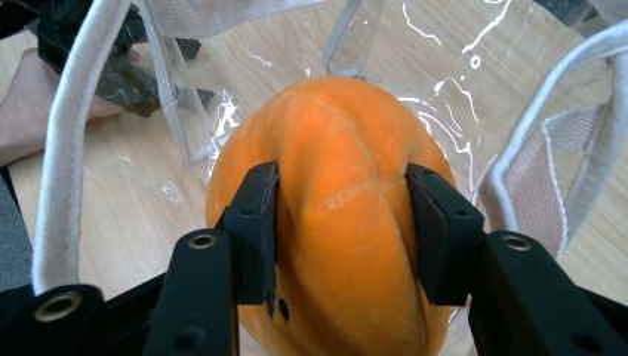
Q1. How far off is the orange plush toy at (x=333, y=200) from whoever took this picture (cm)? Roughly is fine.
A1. 9 centimeters

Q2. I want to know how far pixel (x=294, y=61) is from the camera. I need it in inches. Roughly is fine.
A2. 14 inches

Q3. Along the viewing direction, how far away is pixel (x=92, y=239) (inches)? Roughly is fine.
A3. 11 inches

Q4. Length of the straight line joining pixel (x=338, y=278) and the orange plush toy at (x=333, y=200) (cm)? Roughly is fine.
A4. 2 centimeters

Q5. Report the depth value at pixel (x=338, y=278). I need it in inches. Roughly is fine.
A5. 3 inches

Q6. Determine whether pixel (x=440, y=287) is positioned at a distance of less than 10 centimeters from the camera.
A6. yes

